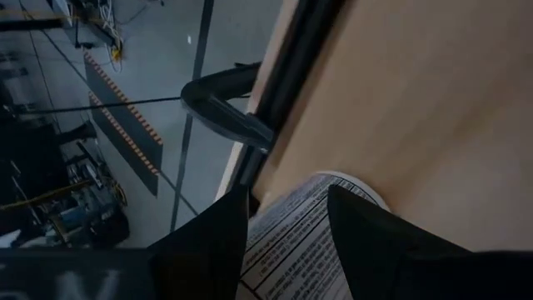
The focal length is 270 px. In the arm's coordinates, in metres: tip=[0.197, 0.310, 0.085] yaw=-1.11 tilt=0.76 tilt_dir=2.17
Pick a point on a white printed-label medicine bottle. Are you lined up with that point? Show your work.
White printed-label medicine bottle: pixel (304, 237)
Going straight down, the gripper lands at: (352, 159)
Gap right in the image ≈ 0.008 m, after correcting for the viewing angle (in raw pixels, the point is left of the landing spot)
Gap up in the image ≈ -0.014 m
Image right, in the arm's axes = (cos(yaw), sin(yaw)) = (cos(-1.11), sin(-1.11)) = (0.445, -0.896)
Image up, in the arm's axes = (-sin(yaw), cos(yaw)) = (0.896, 0.445)
Move = gap right × image right + gap up × image up = 0.008 × (0.445, -0.896) + (-0.014) × (0.896, 0.445) = (-0.009, -0.013) m
Goal = tip + move = (0.197, 0.310) + (-0.009, -0.013) = (0.188, 0.297) m
Distance to move = √((-0.009)² + (-0.013)²) = 0.016 m
Lined up (within 0.02 m)? 0.016 < 0.02, so yes
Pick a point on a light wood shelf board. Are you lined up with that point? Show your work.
Light wood shelf board: pixel (416, 108)
Going straight down, the gripper lands at: (352, 159)
Gap right in the image ≈ 0.025 m
Gap up in the image ≈ 0.032 m
Image right, in the arm's axes = (cos(yaw), sin(yaw)) = (cos(-1.11), sin(-1.11)) = (0.445, -0.896)
Image up, in the arm's axes = (-sin(yaw), cos(yaw)) = (0.896, 0.445)
Move = gap right × image right + gap up × image up = 0.025 × (0.445, -0.896) + 0.032 × (0.896, 0.445) = (0.040, -0.008) m
Goal = tip + move = (0.197, 0.310) + (0.040, -0.008) = (0.237, 0.302) m
Distance to move = √(0.040² + (-0.008)²) = 0.041 m
Lined up (within 0.02 m)? 0.041 ≥ 0.02, so no
